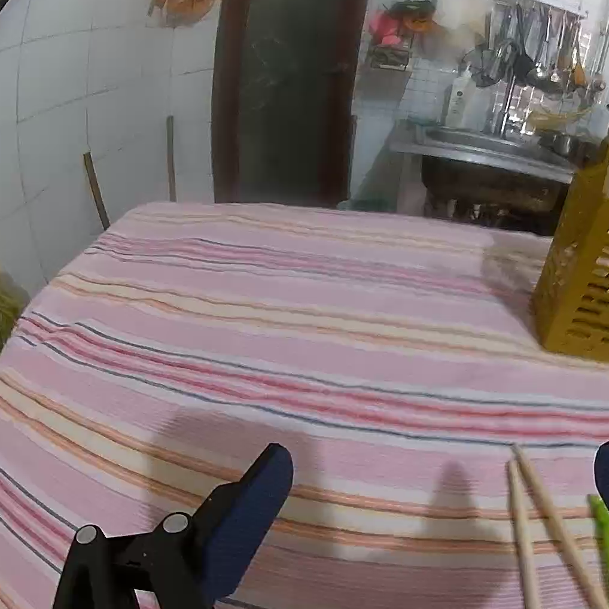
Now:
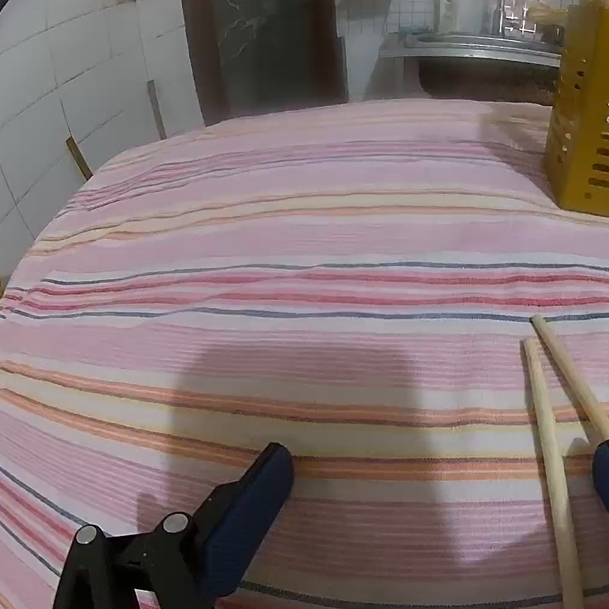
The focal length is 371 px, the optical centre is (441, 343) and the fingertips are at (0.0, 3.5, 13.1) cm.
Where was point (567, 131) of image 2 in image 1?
[555, 289]
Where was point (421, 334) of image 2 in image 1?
[436, 452]
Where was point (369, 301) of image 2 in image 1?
[398, 422]
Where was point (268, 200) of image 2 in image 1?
[305, 312]
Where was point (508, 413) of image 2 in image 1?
[495, 512]
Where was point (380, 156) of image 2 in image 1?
[400, 285]
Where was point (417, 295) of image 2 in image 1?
[434, 421]
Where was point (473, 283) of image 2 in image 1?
[474, 415]
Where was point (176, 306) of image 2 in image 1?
[231, 397]
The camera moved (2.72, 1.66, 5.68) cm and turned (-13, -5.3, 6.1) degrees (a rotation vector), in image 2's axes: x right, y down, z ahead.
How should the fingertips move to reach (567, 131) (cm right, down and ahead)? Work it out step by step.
Same point in image 1: (555, 289)
Lens distortion: too large to triangulate
Estimated depth ≈ 18.7 cm
Right of the camera ≈ 7.6 cm
Down from the camera ≈ -12.7 cm
From the fingertips = (right, down, depth) - fingertips = (7.6, -12.7, 18.7) - (0.0, 3.5, 13.1) = (7.6, -16.2, 5.6) cm
Would closing now pinch that exact spot? no
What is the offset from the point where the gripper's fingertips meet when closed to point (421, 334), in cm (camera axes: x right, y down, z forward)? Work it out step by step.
Same point in image 1: (436, 452)
Lens distortion: small
Corrected for the turn = (436, 452) rotated by (13, 5.3, -6.1) degrees = (477, 363)
Disparity in x = 477 - 421 = 56 px
Pixels from centre = 477 - 441 = 36 px
Depth = (focal length * move right - pixels from centre * move ahead) / disparity = (371 * 2.72 - 36 * 5.68) / 56 = (1009.12 - 204.48) / 56 = 804.64 / 56 = 14.4 cm
Right of the camera = (x - centre x) * depth / focal length = (421 - 441) * 14.4 / 371 = -0.8 cm
Down from the camera = (y - centre y) * depth / focal length = (334 - 343) * 14.4 / 371 = -0.3 cm
From the fingertips = (right, down, depth) - fingertips = (-0.8, -0.3, 14.4) - (0.0, 3.5, 13.1) = (-0.8, -3.8, 1.3) cm
Would closing now pinch that exact spot? no
